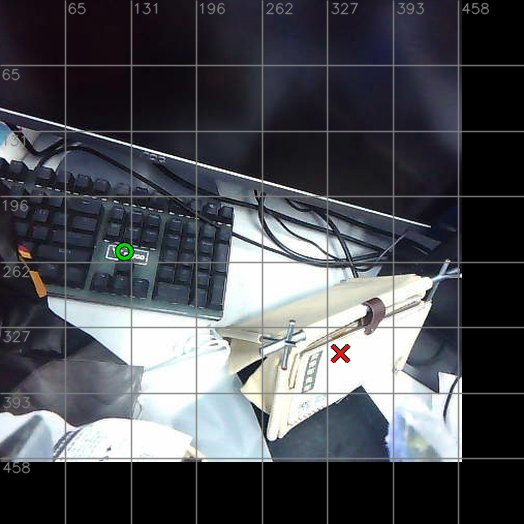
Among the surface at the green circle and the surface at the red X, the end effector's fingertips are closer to the surface at the red X.
